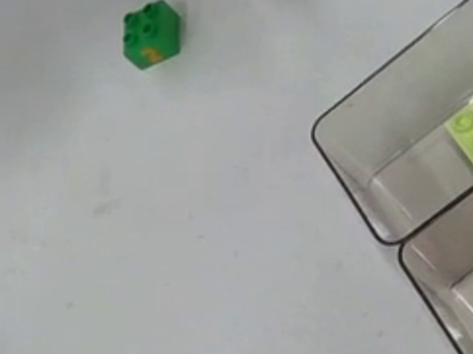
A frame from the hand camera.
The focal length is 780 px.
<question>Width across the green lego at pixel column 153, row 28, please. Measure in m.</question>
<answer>0.040 metres</answer>
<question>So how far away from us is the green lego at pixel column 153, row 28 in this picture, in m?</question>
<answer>0.487 metres</answer>
